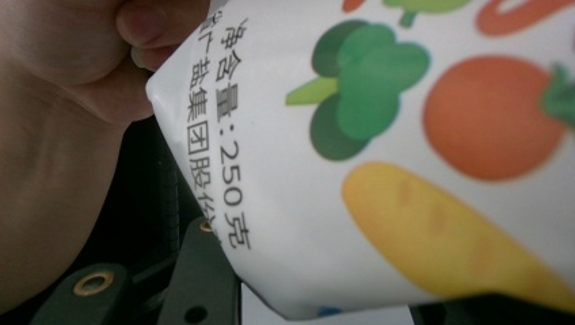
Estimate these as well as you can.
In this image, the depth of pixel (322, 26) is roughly 2 in.
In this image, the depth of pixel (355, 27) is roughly 2 in.
